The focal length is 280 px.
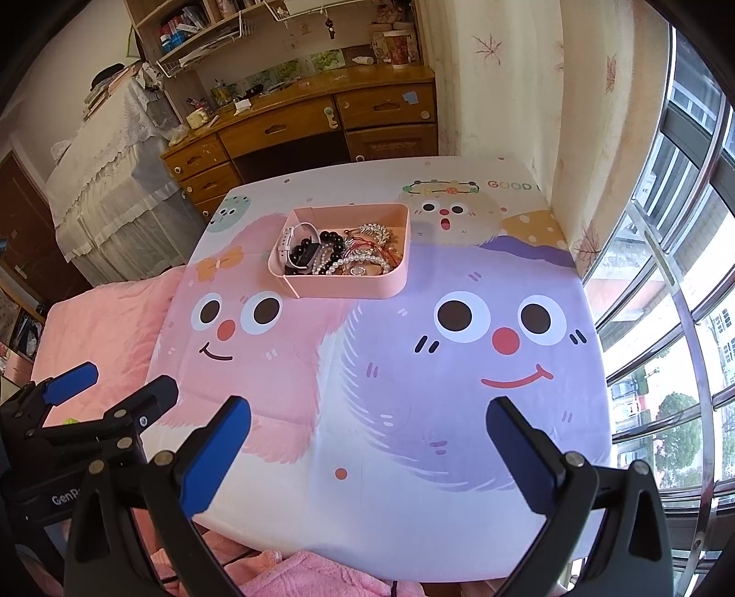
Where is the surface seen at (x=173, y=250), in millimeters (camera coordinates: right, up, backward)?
(-1096, 373, -1269)

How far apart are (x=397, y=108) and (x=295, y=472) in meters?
1.03

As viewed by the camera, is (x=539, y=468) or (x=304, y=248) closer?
(x=539, y=468)

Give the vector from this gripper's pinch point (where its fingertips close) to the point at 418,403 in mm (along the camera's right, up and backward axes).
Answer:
(51, -54, -149)

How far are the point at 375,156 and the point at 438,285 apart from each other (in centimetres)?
84.5

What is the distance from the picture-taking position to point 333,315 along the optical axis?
34.9 cm

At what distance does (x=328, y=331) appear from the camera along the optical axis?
0.34 m

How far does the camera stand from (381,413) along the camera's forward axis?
0.28 m

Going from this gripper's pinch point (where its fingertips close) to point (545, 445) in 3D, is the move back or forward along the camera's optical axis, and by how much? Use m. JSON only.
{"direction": "back", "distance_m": 0.059}

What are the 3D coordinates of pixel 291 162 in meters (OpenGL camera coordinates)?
(-0.321, 0.643, -1.014)

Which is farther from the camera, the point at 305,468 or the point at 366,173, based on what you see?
the point at 366,173

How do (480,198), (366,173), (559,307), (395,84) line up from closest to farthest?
1. (559,307)
2. (480,198)
3. (366,173)
4. (395,84)

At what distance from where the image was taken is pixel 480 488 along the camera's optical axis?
0.22 m

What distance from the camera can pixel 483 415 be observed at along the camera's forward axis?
0.26 m

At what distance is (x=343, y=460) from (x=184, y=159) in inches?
52.11

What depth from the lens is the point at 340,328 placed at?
33.8cm

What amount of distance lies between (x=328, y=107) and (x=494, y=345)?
945 millimetres

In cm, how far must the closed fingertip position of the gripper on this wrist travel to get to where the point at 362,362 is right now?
18.4

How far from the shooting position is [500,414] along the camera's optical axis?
9.5cm

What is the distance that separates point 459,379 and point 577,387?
0.14 meters

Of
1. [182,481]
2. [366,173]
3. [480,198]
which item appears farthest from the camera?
[366,173]

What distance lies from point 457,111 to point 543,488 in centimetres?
65.0

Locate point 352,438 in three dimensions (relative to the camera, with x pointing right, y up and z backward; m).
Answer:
(-0.017, -0.127, -0.273)

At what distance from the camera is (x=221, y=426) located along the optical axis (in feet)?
0.28

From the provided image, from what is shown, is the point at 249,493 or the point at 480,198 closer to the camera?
the point at 249,493

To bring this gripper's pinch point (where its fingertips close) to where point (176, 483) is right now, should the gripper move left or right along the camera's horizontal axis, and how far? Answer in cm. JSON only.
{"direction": "left", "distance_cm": 5.6}

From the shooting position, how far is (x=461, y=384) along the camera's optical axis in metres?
0.28
